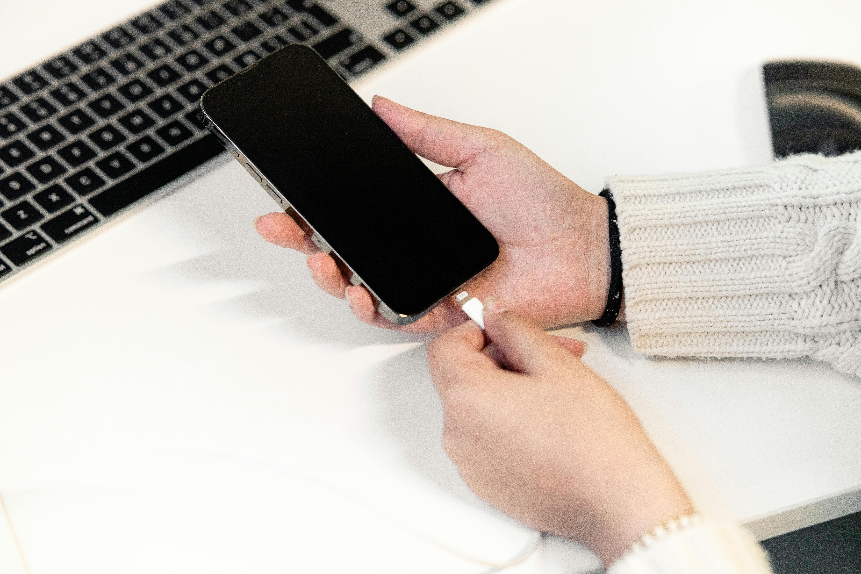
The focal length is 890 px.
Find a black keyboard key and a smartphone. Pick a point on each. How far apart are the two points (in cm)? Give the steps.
Black keyboard key: pixel (157, 175), depth ~ 44.1 cm
Smartphone: pixel (348, 181), depth ~ 41.4 cm
Offset in the image plane ~ 9.8 cm
Depth offset = 44.1 - 41.4 = 2.7 cm
Distance = sqrt(offset in the image plane**2 + depth offset**2) = sqrt(9.8**2 + 2.7**2) = 10.2 cm
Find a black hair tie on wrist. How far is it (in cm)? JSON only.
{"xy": [613, 267], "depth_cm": 43.5}
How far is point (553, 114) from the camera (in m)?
0.48
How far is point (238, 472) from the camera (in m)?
0.38
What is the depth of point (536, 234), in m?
0.44
